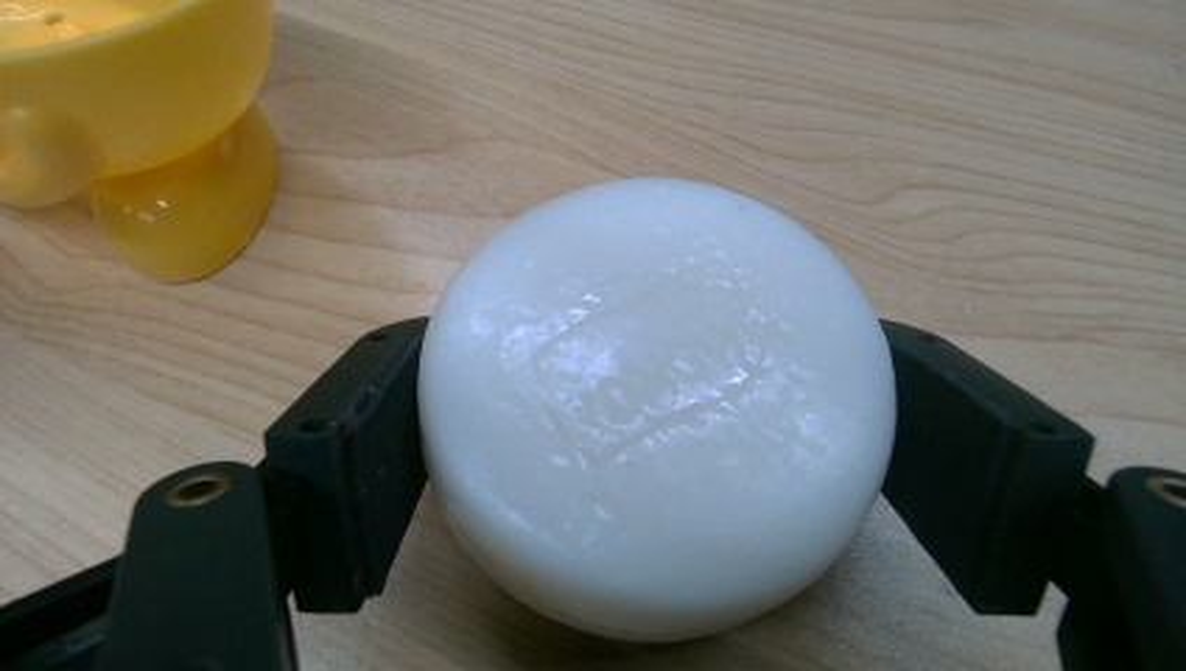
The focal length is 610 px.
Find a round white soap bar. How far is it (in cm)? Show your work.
Location: (655, 370)
Opposite edges: (420, 409), (893, 409)
Size in pixels = 893 - 420 = 473 px
Real size ≈ 5.7 cm
Depth = focal length × real size / size in pixels = 610 × 5.7 / 473 = 7.4 cm
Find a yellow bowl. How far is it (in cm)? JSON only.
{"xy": [132, 124], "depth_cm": 9.1}
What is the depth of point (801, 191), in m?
0.140
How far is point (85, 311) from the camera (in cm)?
12.3
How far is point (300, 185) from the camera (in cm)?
13.9
